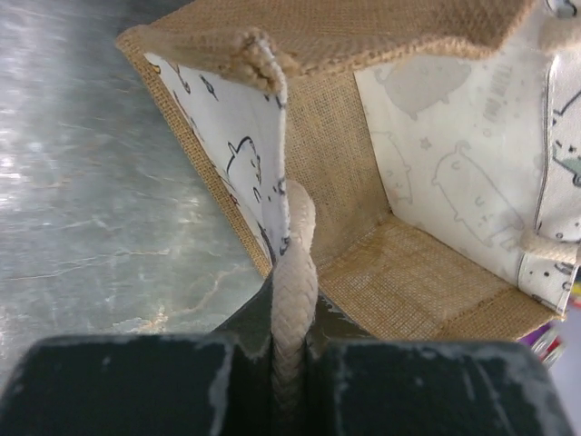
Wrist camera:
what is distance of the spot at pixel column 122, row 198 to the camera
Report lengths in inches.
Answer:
8.6 in.
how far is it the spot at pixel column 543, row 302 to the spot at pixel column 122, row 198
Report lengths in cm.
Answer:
26.3 cm.
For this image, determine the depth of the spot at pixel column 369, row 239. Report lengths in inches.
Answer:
11.5 in.
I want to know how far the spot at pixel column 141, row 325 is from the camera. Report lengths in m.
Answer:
0.270 m.
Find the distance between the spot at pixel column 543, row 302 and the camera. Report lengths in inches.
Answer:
8.2 in.
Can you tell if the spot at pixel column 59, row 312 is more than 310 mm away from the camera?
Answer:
No.
